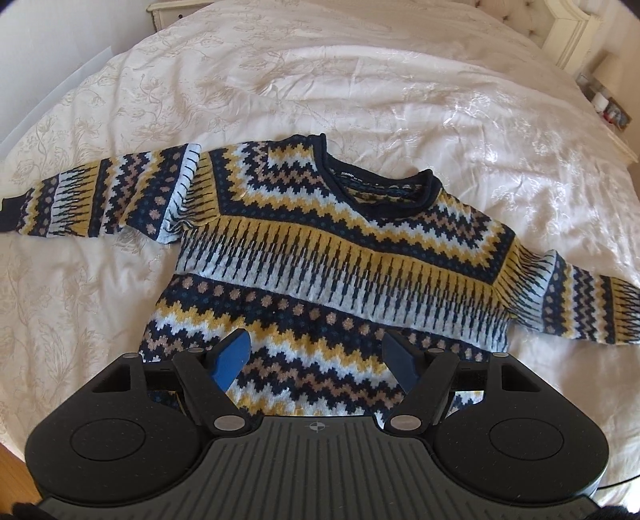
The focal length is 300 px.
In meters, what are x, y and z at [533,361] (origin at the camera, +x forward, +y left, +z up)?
(0.285, -0.271, -0.118)

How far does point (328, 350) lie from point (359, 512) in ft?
0.784

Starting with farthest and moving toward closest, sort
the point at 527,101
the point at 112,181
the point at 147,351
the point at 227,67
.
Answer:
the point at 527,101 → the point at 227,67 → the point at 112,181 → the point at 147,351

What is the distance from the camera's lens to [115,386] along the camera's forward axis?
7.3 centimetres

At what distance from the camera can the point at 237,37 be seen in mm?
555

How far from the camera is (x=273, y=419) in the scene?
62 millimetres

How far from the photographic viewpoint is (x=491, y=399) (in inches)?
2.49

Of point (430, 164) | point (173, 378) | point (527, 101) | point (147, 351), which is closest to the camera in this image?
point (173, 378)

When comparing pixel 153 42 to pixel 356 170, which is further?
pixel 153 42

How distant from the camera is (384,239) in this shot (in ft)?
1.111

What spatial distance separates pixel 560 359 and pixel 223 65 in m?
0.763

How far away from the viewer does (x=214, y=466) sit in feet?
0.152

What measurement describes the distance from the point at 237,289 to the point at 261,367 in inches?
3.32

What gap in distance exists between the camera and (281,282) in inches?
11.84

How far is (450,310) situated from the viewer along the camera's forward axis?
11.84 inches

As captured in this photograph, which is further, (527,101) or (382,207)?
(527,101)

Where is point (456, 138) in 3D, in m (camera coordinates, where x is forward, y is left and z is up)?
(0.422, -0.234, 0.212)

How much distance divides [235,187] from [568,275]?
486 mm

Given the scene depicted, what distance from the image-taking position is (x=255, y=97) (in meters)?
0.400

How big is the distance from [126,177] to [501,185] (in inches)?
21.44

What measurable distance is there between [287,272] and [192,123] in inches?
11.17

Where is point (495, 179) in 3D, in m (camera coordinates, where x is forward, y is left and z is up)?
(0.395, -0.284, 0.136)

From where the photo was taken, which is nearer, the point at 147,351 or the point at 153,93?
the point at 147,351
